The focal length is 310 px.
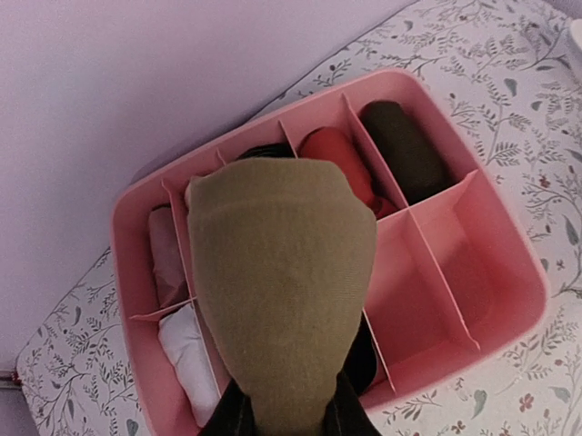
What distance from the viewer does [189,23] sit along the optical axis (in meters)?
0.234

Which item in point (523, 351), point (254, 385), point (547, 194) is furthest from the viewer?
point (547, 194)

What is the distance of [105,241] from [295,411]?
369mm

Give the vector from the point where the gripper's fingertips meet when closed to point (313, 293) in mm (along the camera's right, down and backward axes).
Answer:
(5, -34, 27)

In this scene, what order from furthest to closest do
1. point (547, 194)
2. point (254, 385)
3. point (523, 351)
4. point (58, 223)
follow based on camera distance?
point (58, 223)
point (547, 194)
point (523, 351)
point (254, 385)

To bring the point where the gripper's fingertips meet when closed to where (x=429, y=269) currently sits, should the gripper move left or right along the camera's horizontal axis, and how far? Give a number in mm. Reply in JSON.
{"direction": "right", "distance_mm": 105}

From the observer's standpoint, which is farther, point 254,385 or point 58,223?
point 58,223

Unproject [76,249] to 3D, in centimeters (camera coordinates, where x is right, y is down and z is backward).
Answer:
(-26.2, 4.5, -32.1)

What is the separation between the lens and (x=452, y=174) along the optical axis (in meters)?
0.232

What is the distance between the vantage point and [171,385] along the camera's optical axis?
0.221 m

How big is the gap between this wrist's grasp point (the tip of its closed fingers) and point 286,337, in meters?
0.039

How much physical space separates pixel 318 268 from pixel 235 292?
0.76 inches

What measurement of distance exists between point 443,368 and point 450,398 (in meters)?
0.081

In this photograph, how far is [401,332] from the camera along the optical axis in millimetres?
236

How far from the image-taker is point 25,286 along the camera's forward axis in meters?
0.293

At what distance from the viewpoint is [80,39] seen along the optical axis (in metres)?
0.181

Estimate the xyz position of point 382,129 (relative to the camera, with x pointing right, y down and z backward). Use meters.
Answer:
(0.079, -0.071, -0.247)

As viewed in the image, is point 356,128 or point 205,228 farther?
point 356,128

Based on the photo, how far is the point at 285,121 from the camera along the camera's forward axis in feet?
0.842

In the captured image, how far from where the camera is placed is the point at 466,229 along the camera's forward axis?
0.244m

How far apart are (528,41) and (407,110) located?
28.5cm

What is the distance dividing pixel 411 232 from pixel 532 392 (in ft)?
0.645

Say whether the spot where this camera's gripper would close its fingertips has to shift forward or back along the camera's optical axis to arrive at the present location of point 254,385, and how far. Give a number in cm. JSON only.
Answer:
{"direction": "back", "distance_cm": 3.0}

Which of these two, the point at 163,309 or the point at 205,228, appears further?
the point at 163,309

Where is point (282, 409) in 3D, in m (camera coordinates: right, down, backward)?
(-0.001, 0.044, -0.060)

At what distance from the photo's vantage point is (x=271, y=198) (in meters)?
0.071

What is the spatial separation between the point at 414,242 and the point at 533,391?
19.0cm
